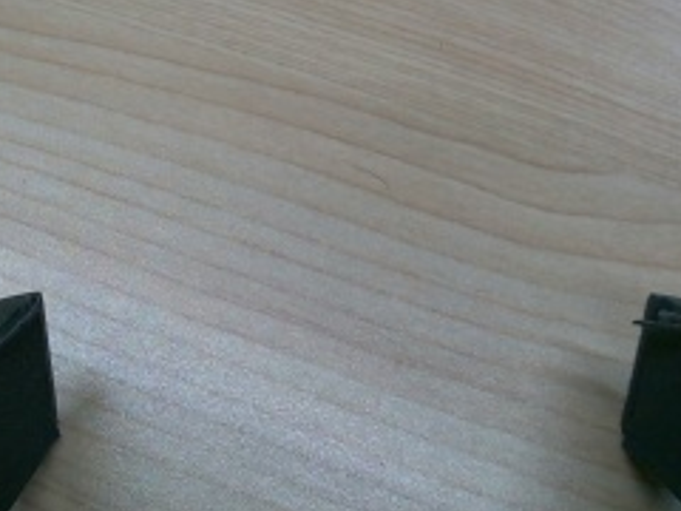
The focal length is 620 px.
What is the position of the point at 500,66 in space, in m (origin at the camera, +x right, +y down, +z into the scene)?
(0.034, -0.040, 0.136)

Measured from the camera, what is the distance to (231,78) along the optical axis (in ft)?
0.426

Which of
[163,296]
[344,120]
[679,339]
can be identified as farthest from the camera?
[344,120]

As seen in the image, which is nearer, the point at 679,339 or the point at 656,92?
the point at 679,339

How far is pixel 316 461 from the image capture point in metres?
0.094

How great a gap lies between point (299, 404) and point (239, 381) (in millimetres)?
10

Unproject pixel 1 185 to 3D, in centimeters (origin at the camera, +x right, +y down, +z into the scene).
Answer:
(-6.5, -1.3, 11.3)

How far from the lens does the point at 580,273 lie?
0.113 m

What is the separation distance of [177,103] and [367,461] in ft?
0.261

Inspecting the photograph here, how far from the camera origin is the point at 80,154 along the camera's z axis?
118 millimetres

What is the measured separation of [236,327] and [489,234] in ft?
0.161

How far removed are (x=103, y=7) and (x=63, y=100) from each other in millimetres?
28

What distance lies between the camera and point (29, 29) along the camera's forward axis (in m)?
0.133

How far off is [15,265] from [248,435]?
52 mm

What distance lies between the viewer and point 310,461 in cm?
9.3

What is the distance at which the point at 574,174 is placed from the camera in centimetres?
12.4

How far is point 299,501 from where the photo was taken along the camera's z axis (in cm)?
9.1

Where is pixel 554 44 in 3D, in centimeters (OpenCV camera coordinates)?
(4.6, -4.6, 14.1)

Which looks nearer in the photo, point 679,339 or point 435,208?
point 679,339

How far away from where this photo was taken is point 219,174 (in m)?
0.118

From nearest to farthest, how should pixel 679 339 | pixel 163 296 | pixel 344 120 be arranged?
pixel 679 339 < pixel 163 296 < pixel 344 120

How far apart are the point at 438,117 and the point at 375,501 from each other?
7.6 cm

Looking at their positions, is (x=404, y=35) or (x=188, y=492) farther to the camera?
(x=404, y=35)
